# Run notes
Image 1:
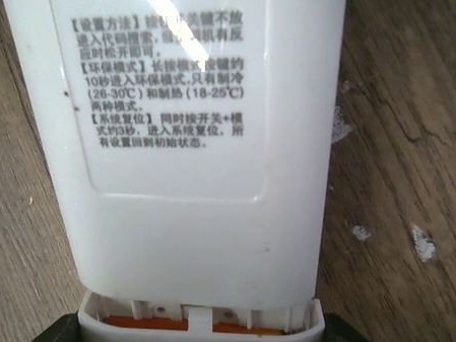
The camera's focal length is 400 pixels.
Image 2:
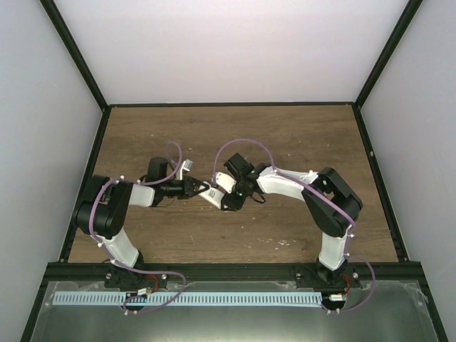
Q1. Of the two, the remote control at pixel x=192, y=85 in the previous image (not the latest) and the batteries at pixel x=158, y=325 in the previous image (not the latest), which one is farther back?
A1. The batteries

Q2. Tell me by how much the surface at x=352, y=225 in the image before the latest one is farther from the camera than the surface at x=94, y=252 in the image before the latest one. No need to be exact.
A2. 33mm

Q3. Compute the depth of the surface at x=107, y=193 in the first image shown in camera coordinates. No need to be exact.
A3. 71mm

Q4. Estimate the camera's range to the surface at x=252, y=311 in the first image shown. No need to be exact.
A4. 82mm

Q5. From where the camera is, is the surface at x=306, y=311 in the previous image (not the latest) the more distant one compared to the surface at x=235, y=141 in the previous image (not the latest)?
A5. Yes

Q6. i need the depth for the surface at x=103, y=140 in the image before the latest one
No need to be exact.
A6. 67mm

